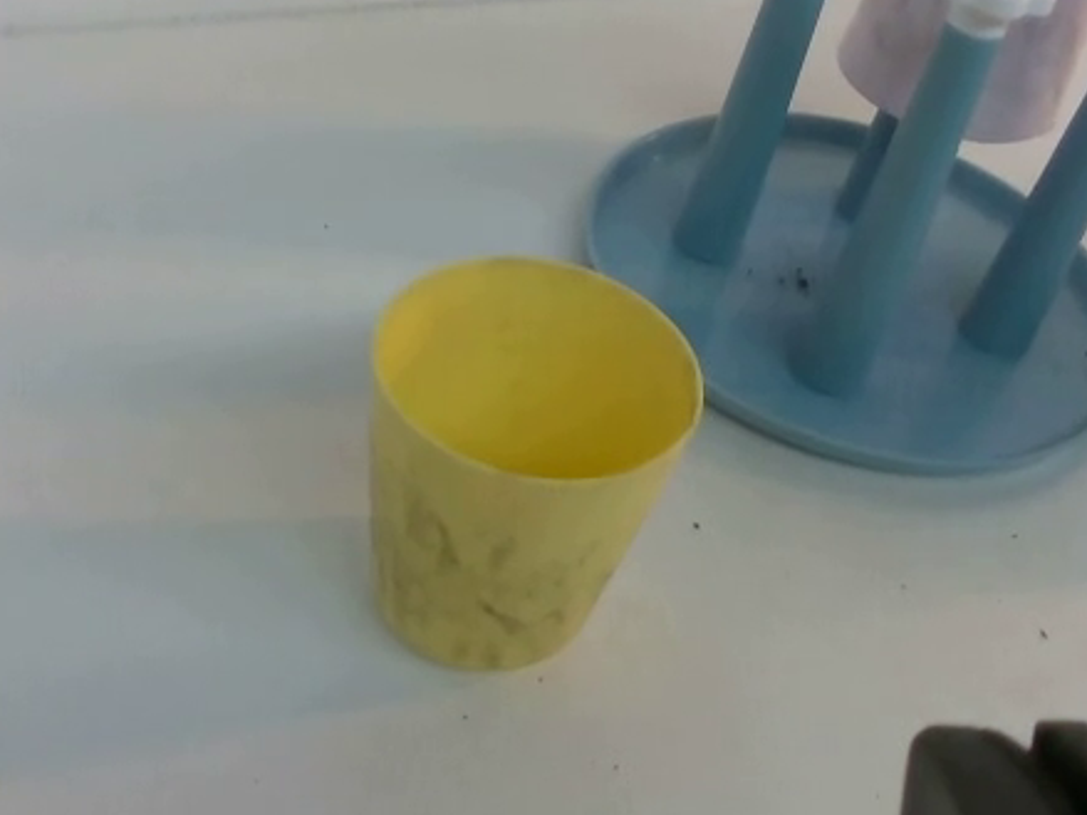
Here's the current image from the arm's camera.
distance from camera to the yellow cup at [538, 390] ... 0.40 m
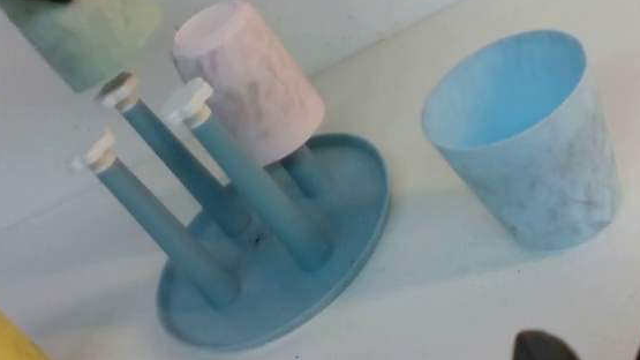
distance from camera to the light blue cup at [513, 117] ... 0.38 m
